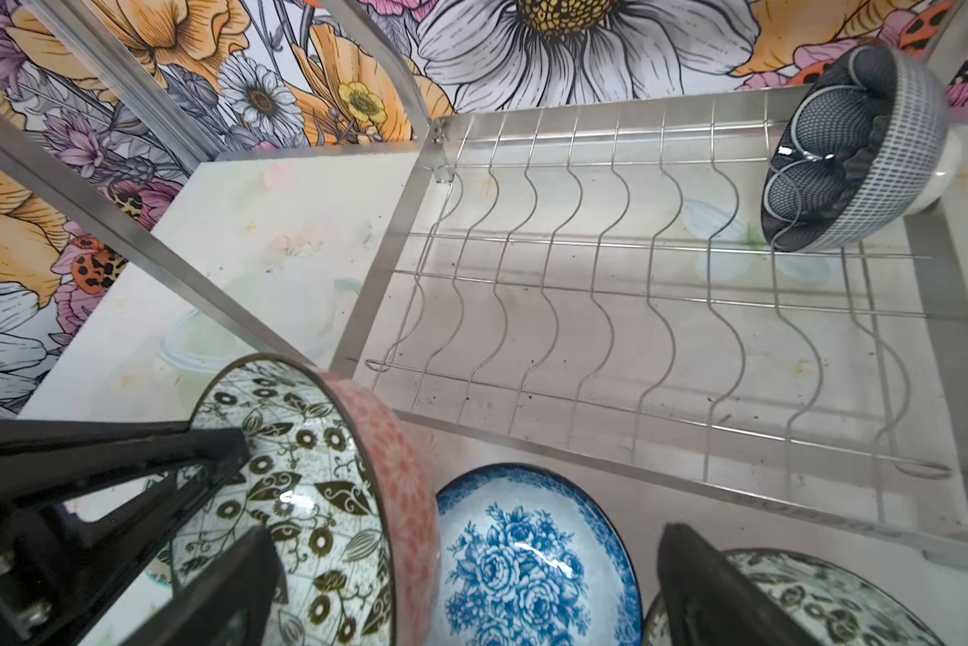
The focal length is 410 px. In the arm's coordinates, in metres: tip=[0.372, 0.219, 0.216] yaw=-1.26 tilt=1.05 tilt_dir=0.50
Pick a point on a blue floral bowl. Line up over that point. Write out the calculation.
Blue floral bowl: at (527, 567)
Going straight down, the gripper lands at: (554, 571)
Offset right in the image ≈ -0.015 m
Offset up in the image ≈ 0.002 m
Image right, in the arm's axes = (cos(yaw), sin(yaw)) = (cos(-1.26), sin(-1.26)) = (0.306, -0.952)
Image up, in the arm's axes = (-sin(yaw), cos(yaw)) = (0.952, 0.306)
Move = offset right · image right + offset up · image up = -0.015 · (0.306, -0.952) + 0.002 · (0.952, 0.306) = (-0.003, 0.015) m
Goal = tip + move = (0.372, 0.219) + (-0.003, 0.015) = (0.369, 0.234) m
Distance to move = √((-0.003)² + 0.015²) = 0.015 m
Lined up before the move (within 0.02 m)? 0.015 < 0.02, so yes
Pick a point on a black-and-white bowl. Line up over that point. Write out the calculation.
Black-and-white bowl: at (810, 604)
Going straight down, the gripper lands at: (554, 571)
Offset right in the image ≈ 0.118 m
Offset up in the image ≈ -0.015 m
Image right, in the arm's axes = (cos(yaw), sin(yaw)) = (cos(-1.26), sin(-1.26)) = (0.306, -0.952)
Image up, in the arm's axes = (-sin(yaw), cos(yaw)) = (0.952, 0.306)
Move = offset right · image right + offset up · image up = 0.118 · (0.306, -0.952) + (-0.015) · (0.952, 0.306) = (0.022, -0.117) m
Goal = tip + move = (0.372, 0.219) + (0.022, -0.117) = (0.394, 0.102) m
Distance to move = √(0.022² + (-0.117)²) = 0.119 m
Lined up before the move (within 0.02 m)? 0.119 ≥ 0.02, so no
